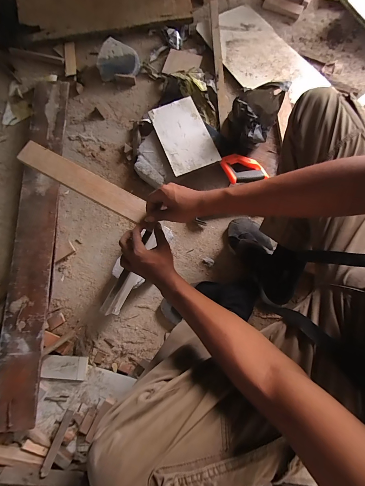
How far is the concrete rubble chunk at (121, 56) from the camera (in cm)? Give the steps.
Opposite edges: (110, 36), (110, 81)
Actual span: about 16.2 cm
Apparent span = 81 - 36 = 45 px
Focal length: about 230 px
Distance from the camera = focal length * actual span / apparent span = 230 * 16.2 / 45 = 82.8 cm
